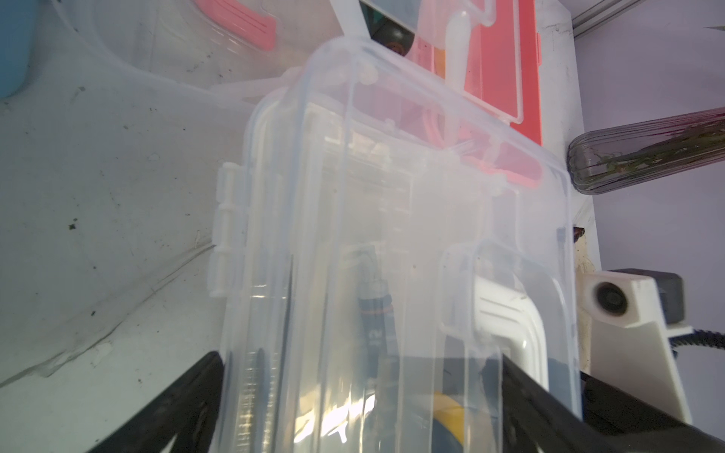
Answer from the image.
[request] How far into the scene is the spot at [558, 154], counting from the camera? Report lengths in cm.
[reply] 41.5 centimetres
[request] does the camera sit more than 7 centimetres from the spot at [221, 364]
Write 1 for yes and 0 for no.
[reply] 1
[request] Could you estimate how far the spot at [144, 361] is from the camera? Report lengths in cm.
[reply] 13.2 centimetres
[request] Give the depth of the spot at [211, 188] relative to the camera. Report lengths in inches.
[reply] 6.0 inches
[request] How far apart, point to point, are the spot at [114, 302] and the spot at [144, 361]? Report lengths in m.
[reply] 0.032 metres
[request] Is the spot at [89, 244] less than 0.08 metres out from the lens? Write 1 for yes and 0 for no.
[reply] 0
